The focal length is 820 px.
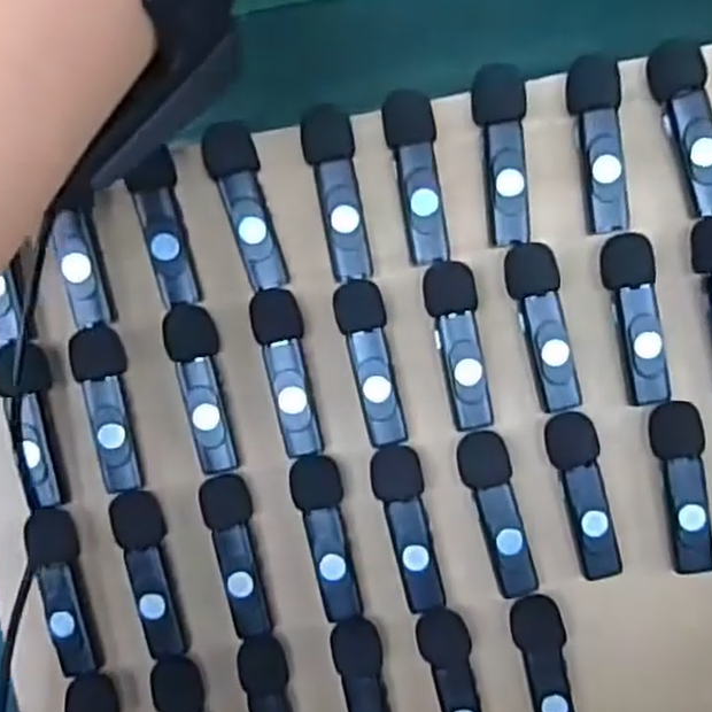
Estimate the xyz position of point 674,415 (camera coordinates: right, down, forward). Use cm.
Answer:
(12.1, 2.3, 30.5)

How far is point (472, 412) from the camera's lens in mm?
311

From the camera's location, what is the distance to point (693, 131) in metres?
0.305

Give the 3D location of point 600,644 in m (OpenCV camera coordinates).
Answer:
(0.097, 0.115, 0.312)

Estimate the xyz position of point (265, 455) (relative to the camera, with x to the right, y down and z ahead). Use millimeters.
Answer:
(-36, 41, 329)

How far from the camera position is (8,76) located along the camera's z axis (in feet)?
0.542

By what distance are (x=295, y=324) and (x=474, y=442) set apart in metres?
0.083

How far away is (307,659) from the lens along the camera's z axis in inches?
12.68

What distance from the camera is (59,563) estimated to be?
31.3 centimetres

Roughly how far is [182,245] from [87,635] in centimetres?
15.7

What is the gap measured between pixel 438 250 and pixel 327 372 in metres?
0.064

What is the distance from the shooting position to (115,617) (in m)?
0.329

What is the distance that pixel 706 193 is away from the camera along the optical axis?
0.308m

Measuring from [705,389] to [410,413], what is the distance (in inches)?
4.56

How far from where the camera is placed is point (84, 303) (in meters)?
0.322

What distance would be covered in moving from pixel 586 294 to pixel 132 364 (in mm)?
182

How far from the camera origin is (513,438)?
0.319m

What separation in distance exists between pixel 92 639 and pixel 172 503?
0.063 meters
